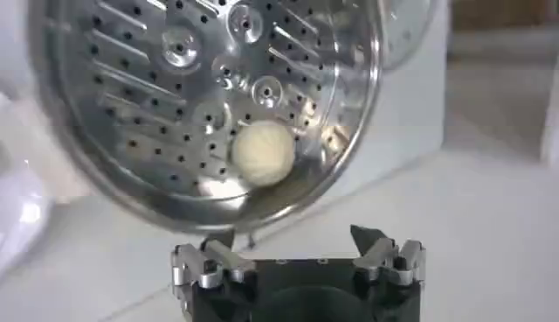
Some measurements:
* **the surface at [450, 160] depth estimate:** 28.4 in
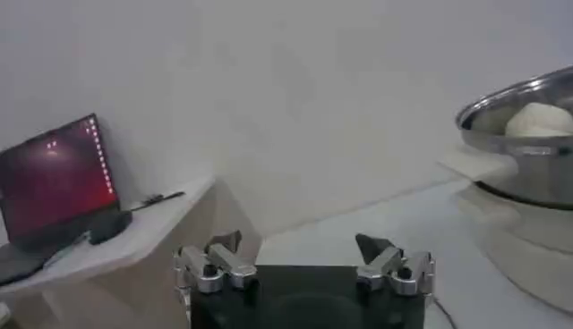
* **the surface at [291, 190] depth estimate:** 29.9 in
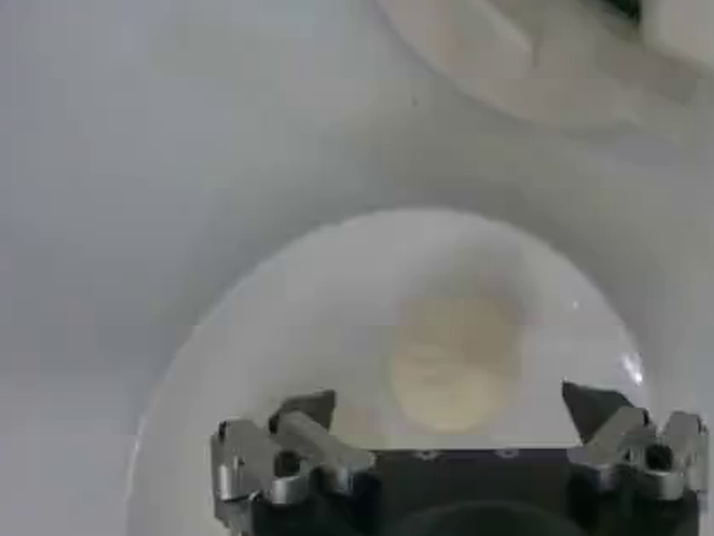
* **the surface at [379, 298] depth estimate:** 13.0 in
